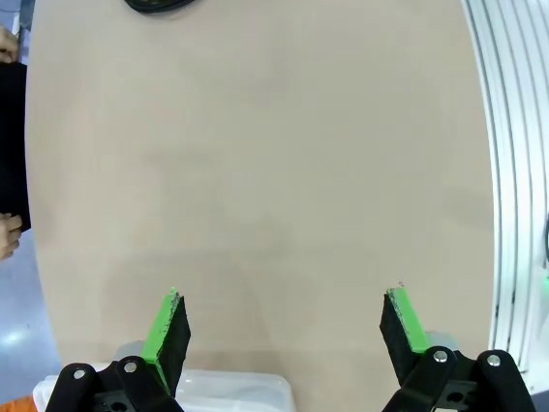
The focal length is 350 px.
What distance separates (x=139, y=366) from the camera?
9.1cm

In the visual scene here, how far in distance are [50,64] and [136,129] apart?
196 mm

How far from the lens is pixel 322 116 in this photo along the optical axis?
346 mm

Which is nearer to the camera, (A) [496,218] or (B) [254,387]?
(B) [254,387]

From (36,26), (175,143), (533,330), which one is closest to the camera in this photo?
(175,143)

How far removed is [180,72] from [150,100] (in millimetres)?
48

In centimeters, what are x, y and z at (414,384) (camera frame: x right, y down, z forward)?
(3.8, 4.8, 8.2)

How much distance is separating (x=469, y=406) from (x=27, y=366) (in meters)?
2.424

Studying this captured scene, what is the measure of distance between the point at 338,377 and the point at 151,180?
0.309 meters

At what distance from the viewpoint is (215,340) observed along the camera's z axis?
38.8cm

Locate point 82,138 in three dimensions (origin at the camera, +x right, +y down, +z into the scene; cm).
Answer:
(-24.6, -8.7, 40.1)

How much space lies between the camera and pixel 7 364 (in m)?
1.696

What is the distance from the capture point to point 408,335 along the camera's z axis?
0.105m

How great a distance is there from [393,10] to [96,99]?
0.367 metres

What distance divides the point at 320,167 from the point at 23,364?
7.614 ft

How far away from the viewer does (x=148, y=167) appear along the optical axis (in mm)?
385

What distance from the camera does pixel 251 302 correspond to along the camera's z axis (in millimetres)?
375

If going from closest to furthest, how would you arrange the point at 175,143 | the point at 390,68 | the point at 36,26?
1. the point at 390,68
2. the point at 175,143
3. the point at 36,26

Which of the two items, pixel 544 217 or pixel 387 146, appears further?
pixel 544 217

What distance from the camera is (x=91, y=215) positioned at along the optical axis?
1.333ft

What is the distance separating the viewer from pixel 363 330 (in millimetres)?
355

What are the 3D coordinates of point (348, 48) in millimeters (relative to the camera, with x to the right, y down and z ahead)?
(75, -163, 335)

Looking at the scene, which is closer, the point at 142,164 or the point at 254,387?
the point at 254,387
